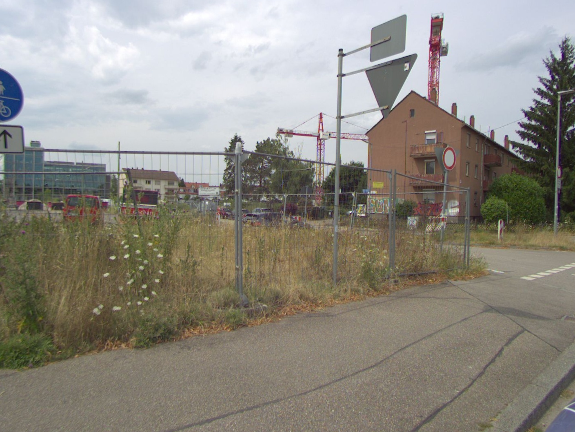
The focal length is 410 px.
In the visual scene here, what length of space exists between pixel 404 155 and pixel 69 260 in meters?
41.2

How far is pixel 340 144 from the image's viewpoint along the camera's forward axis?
6.14 meters

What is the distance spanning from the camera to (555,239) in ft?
66.6

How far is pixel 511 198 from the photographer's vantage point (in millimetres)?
40030

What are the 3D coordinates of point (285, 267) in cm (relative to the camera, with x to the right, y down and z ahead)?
(-5, 79, 653)

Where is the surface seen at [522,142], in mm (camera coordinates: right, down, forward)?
(24679, -7481, 45006)

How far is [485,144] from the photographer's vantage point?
45.6 meters

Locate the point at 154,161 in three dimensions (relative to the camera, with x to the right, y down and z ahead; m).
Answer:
(-1.61, -0.63, 4.77)

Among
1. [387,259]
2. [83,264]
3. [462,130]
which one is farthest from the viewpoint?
[462,130]

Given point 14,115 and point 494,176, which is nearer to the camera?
point 14,115

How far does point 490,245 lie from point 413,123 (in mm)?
24701

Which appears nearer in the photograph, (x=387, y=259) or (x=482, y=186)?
(x=387, y=259)

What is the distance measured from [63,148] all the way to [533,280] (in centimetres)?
959

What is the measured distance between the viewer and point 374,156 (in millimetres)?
44453

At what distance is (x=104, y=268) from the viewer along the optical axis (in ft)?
18.3

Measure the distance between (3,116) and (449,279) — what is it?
7644mm

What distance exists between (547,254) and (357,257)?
12535 mm

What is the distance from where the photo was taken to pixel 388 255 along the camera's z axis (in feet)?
24.7

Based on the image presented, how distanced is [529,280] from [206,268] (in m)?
7.21

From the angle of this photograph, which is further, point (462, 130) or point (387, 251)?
point (462, 130)

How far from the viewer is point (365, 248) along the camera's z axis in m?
7.17

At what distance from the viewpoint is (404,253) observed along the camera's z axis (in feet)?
26.2

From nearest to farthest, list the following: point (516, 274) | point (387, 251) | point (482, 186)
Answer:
point (387, 251), point (516, 274), point (482, 186)
